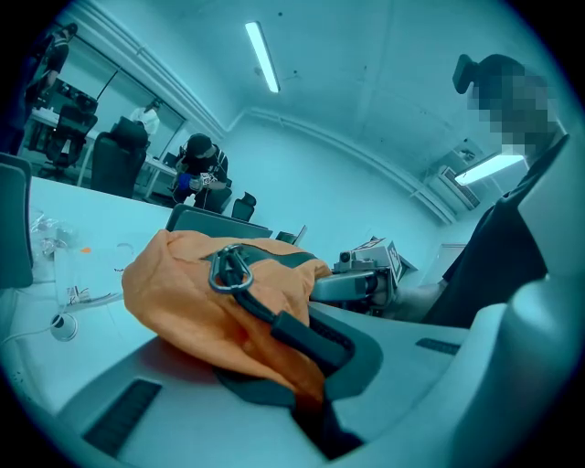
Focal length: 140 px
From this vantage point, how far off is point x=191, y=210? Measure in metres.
Approx. 0.365 metres.

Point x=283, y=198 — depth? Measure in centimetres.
Approx. 251.1 centimetres.

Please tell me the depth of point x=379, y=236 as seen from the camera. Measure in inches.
Approx. 86.8 inches.

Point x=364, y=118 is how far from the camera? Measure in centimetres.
Approx. 182.1 centimetres.

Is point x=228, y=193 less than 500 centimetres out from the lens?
Yes.

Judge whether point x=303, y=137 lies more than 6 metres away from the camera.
No.

